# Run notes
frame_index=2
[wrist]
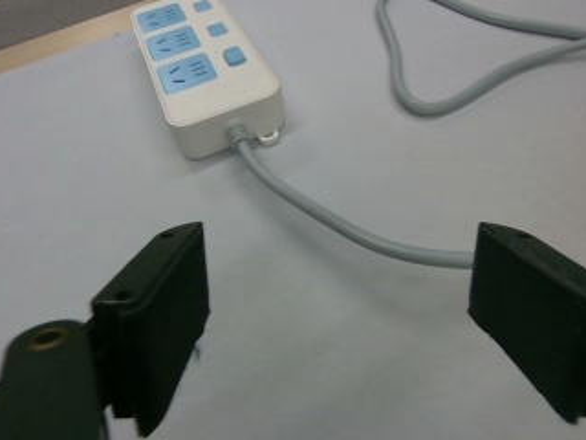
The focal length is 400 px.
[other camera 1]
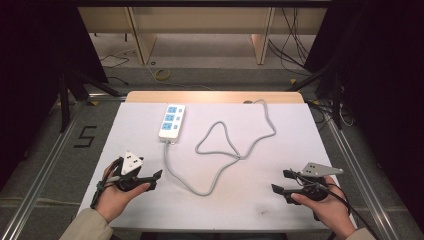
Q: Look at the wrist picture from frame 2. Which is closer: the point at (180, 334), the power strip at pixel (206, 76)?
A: The point at (180, 334) is the nearer one.
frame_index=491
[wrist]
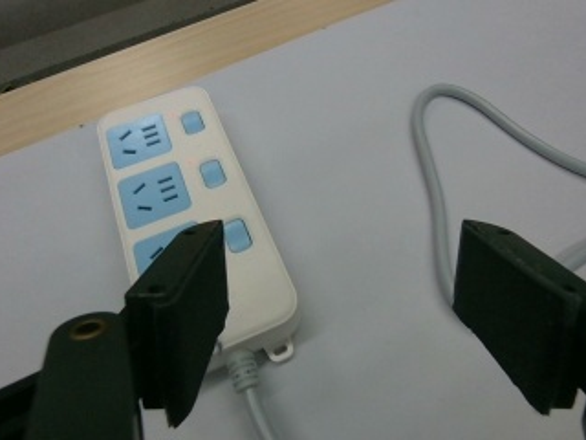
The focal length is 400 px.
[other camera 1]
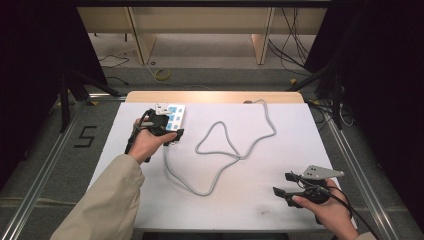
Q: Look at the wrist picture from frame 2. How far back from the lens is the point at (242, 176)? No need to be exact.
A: Around 24 centimetres.
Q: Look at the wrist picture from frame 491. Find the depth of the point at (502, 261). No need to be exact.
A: Maybe 8 centimetres.
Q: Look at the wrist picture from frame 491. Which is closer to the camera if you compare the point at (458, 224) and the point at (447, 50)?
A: the point at (458, 224)
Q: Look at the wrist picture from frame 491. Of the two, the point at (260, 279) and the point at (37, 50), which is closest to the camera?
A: That would be the point at (260, 279).
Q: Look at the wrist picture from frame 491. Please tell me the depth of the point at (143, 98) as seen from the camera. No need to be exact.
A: It's roughly 33 centimetres from the lens.
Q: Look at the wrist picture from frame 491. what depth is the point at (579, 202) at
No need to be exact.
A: Its depth is about 23 centimetres.
